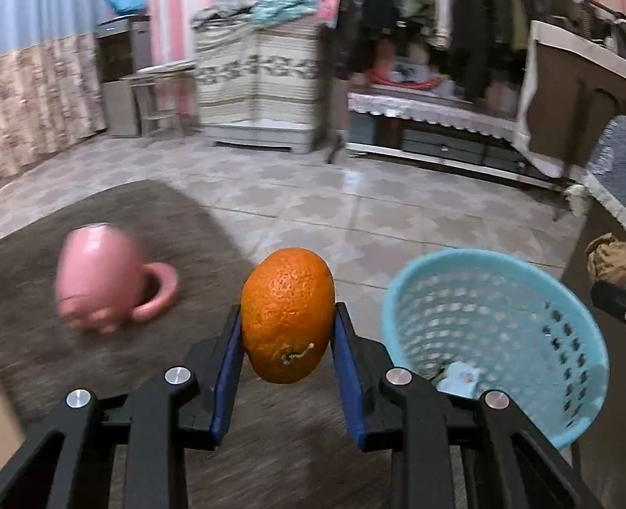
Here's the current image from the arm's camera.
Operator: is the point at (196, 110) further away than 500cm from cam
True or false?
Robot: false
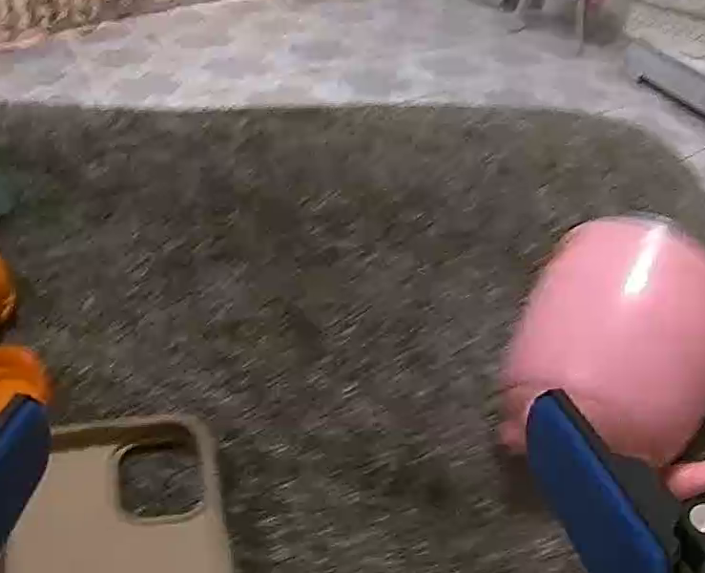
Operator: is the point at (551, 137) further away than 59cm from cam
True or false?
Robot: false
